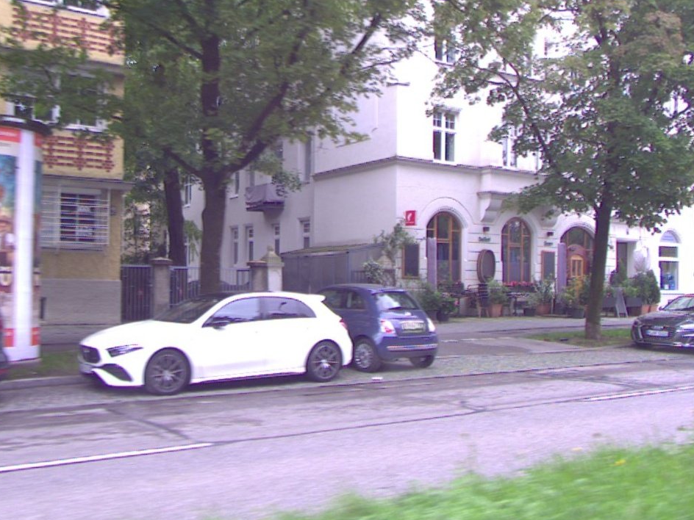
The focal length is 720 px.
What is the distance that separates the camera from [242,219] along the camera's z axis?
3603 cm

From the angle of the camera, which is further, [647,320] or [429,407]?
[647,320]

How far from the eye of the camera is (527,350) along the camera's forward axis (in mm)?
16405

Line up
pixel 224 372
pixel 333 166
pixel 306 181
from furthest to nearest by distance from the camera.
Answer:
pixel 306 181 > pixel 333 166 > pixel 224 372

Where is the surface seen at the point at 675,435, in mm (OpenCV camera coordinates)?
(3104, 1611, 7362)

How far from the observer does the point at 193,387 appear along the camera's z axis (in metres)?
10.0

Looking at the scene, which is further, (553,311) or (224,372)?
(553,311)

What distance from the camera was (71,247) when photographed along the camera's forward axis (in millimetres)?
18604

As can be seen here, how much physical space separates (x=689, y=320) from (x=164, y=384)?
13627 millimetres

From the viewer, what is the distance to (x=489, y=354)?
49.9 feet

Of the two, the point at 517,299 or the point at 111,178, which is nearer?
the point at 111,178

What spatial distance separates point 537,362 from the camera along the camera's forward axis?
14.5m

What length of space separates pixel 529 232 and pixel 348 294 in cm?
1831

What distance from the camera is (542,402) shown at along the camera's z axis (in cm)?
938

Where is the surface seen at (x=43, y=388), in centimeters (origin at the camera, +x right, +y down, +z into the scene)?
(-421, 172, 960)

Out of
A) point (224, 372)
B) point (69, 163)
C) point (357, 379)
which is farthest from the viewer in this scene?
point (69, 163)

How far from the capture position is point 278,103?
13104 mm

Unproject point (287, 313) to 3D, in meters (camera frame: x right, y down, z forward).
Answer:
(-0.94, 0.81, 11.30)

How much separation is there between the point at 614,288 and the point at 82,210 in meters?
20.7

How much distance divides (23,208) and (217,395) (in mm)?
4359

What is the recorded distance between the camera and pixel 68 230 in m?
18.5

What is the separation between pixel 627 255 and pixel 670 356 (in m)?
19.5

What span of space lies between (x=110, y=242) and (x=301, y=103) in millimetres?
8960
